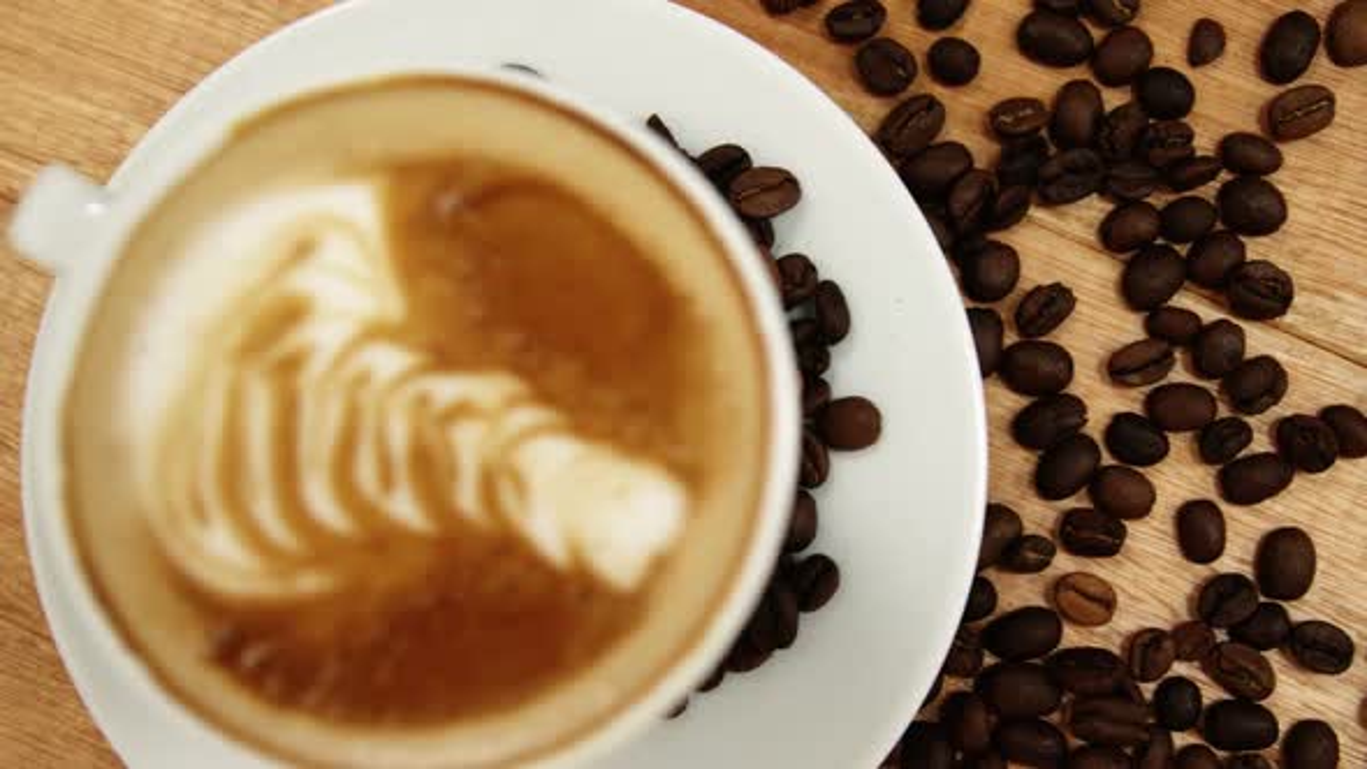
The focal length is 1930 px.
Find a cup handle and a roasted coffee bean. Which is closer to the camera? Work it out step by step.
Cup handle: at (56, 216), depth ≈ 22.6 cm
Roasted coffee bean: at (1108, 721), depth ≈ 28.7 cm
Comparison: 22.6 < 28.7
Answer: cup handle
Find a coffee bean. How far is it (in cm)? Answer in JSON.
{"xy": [1022, 633], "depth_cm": 28.6}
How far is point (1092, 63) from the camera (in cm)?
29.7
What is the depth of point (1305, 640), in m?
0.29
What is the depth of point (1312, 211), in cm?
29.8
